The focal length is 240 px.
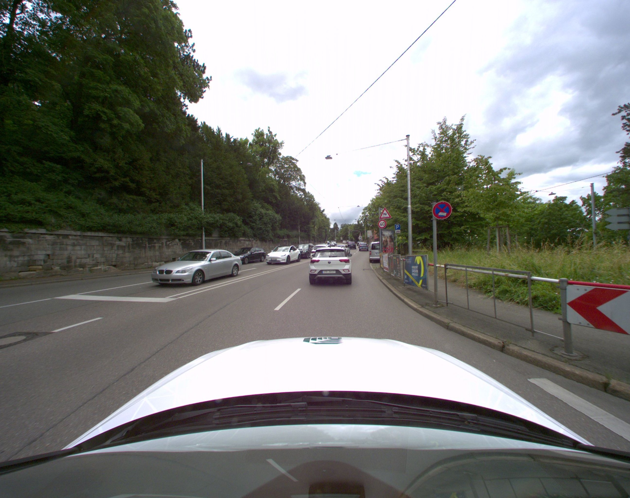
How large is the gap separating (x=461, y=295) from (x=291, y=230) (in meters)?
36.7

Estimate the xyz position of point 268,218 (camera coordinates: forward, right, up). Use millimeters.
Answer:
(30378, -6615, 3644)

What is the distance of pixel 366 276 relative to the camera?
12231 millimetres

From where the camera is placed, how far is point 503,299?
5.57 metres

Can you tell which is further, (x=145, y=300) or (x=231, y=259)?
(x=231, y=259)

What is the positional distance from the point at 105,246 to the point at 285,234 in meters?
24.4

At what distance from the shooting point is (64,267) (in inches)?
456

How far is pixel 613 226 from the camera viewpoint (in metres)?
11.6

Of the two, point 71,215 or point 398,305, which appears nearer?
point 398,305

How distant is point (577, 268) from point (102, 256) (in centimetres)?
1939

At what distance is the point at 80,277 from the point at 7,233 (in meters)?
2.98

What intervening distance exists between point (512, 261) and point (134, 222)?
60.4ft

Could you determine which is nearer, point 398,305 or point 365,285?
point 398,305

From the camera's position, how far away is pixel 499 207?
10.9 meters

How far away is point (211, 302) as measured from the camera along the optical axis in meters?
6.75

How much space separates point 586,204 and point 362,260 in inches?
1353

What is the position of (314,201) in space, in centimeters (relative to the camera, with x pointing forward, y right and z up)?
(6834, -156, 1313)

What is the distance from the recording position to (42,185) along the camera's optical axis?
11587 mm

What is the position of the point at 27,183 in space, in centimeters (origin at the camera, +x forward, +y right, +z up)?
(1116, -1382, 297)

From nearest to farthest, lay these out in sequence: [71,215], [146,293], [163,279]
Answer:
[146,293], [163,279], [71,215]

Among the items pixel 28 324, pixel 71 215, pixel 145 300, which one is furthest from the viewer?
pixel 71 215

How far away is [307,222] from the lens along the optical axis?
50.8 meters

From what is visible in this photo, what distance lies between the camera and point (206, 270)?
10226 mm
